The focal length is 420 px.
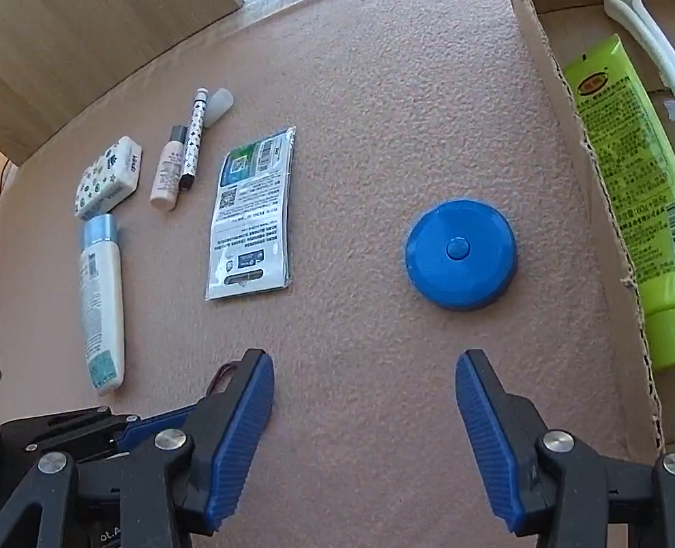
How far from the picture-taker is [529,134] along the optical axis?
0.189 metres

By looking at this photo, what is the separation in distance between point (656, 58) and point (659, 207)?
84 millimetres

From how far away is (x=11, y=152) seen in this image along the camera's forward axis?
0.567 m

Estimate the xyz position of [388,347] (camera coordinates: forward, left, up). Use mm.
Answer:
(194, -24, -34)

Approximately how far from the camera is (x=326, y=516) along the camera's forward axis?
18.1cm

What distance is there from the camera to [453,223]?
0.596 feet

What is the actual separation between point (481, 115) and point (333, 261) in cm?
11.2

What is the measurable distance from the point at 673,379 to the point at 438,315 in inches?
4.35

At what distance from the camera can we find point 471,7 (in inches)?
9.12

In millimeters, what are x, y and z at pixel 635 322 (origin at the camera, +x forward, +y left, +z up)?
(95, -82, -15)

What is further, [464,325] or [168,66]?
[168,66]

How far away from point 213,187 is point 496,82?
20.0cm

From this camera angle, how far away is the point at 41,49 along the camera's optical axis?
0.396 meters

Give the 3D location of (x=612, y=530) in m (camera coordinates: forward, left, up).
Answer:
(0.121, -0.110, -0.108)

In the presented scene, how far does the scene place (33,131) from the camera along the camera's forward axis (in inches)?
20.77

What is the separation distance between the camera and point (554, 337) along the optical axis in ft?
0.523

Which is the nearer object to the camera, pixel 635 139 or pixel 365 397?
pixel 635 139

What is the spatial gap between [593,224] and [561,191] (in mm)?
35

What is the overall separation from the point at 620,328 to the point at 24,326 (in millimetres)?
542

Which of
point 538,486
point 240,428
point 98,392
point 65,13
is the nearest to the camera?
point 538,486

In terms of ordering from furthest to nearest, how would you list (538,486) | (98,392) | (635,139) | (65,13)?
(65,13) → (98,392) → (635,139) → (538,486)

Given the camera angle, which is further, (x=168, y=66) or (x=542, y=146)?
(x=168, y=66)

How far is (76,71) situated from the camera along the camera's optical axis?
17.17 inches
